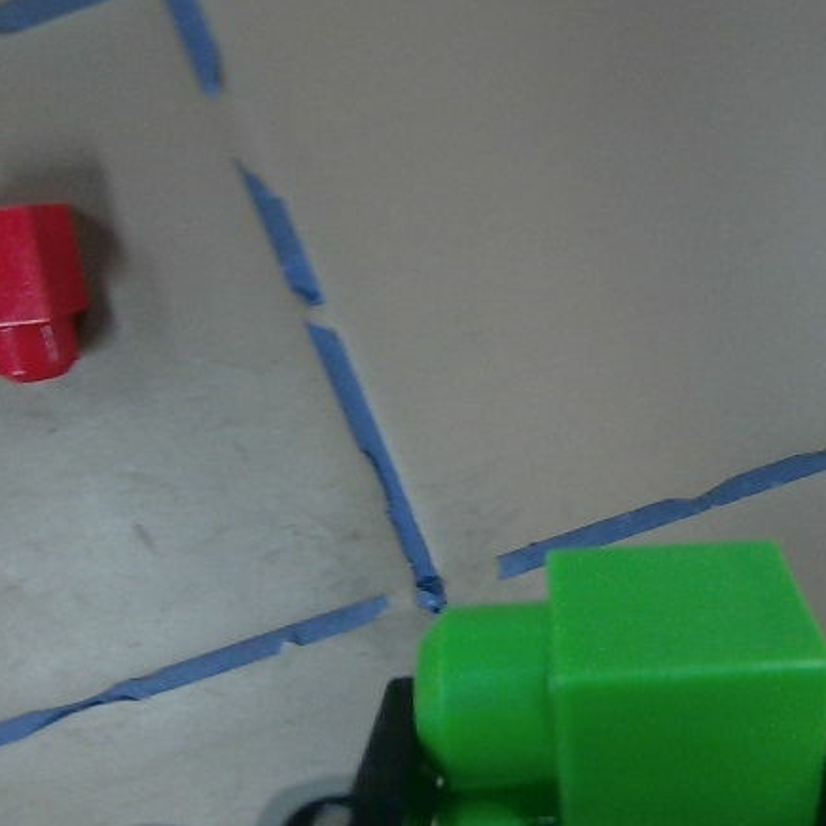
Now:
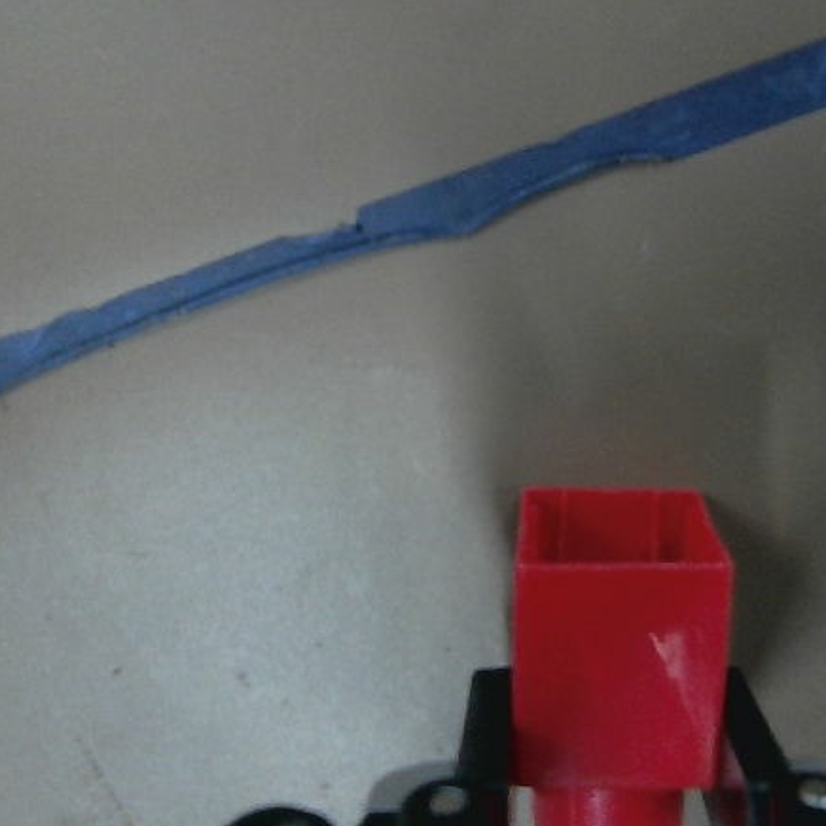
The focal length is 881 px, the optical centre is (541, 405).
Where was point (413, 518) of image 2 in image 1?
out of view
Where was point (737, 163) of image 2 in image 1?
[58, 36]
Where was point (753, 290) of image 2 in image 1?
[75, 101]
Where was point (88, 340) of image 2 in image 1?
out of view
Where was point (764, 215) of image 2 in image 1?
[75, 62]
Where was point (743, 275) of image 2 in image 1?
[69, 93]
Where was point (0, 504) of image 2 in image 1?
out of view
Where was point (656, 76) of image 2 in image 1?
out of view
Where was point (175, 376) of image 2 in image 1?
out of view
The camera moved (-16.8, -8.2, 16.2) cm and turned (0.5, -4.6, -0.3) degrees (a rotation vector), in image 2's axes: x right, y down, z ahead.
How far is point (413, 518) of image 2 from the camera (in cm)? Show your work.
Match in image 1: out of view, so can't triangulate
Estimated depth: about 15.8 cm
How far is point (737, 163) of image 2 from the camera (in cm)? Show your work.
Match in image 1: (58, 36)
Lens distortion: small
Without the rotation = (58, 36) rotated by (-0.5, 4.6, 0.3) degrees = (150, 57)
Shift in x = 150 - 737 = -587 px
Pixels from centre = 150 - 541 = -391 px
Depth = (focal length * move right - pixels from centre * move ahead) / shift = (881 * (-16.8) - (-391) * 16.2) / (-587) = (-14800.8 - (-6334.2)) / (-587) = -8466.6 / (-587) = 14.4 cm
